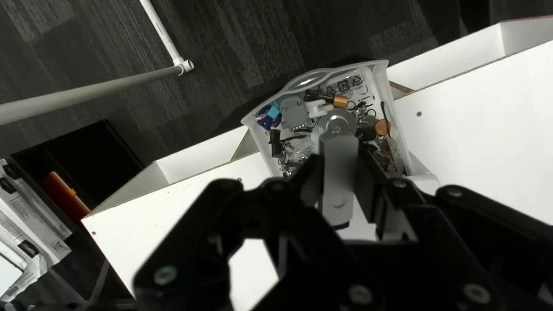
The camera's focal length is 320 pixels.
**Range to point (x=220, y=41)?**
121.0 cm

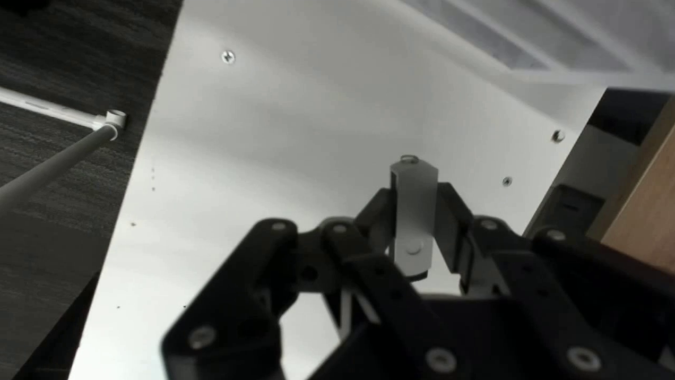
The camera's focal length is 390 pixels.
**Range to the shelf @ (x=296, y=121)?**
26.0 cm

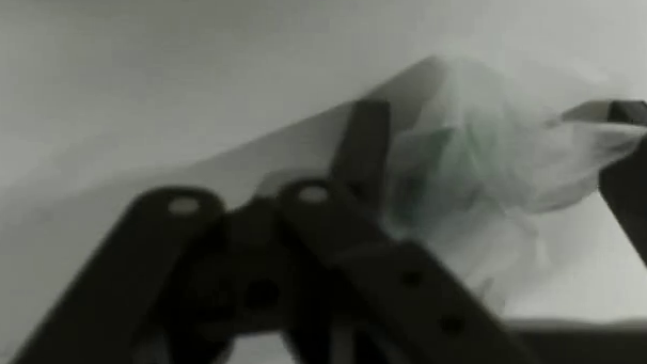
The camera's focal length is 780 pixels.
**Range to point (x=578, y=94)?**
16.0 cm

